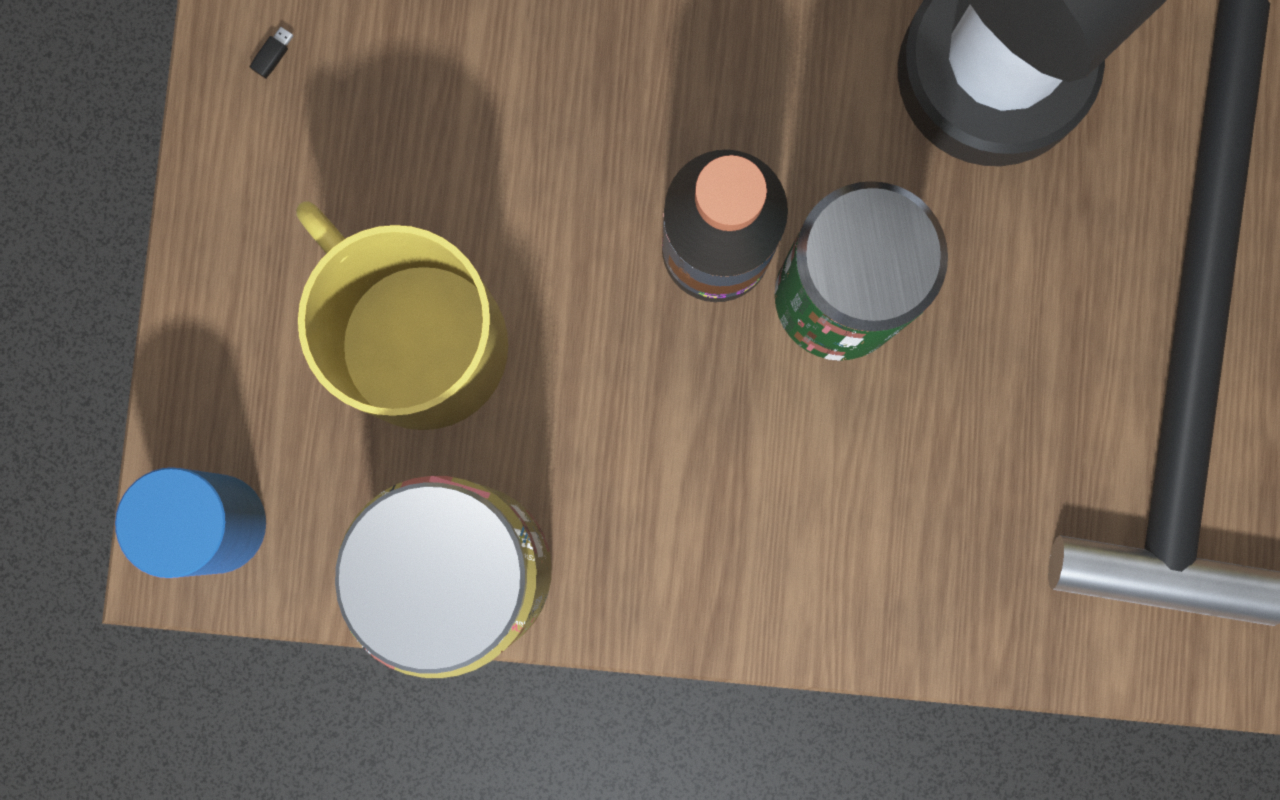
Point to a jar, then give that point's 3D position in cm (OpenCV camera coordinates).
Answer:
(441, 575), at (-8.2, 7.3, 65.2)

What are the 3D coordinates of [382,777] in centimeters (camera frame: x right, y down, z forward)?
(-27.4, 40.2, 167.3)

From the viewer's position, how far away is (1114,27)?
23.91 inches

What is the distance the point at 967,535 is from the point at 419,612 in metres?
0.292

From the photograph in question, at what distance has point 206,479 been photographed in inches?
28.22

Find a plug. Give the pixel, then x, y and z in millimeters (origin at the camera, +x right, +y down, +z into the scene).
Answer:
[271,53], at (-189, -178, 805)

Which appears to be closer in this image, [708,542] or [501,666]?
[708,542]

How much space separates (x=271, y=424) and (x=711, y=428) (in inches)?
8.77

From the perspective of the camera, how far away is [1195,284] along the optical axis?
2.554 ft

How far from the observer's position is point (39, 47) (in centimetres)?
174.3

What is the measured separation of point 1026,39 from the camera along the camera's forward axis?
64.3 centimetres

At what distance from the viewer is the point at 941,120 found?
774 mm

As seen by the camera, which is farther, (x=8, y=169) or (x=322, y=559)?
(x=8, y=169)

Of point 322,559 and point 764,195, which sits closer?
point 764,195

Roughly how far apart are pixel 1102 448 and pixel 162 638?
1.186m

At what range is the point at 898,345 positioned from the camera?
799mm

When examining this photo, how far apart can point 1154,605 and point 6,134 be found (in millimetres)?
1410

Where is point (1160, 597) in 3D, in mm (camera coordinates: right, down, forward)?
(253, 96, 764)

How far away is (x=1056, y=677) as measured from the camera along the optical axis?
30.87 inches
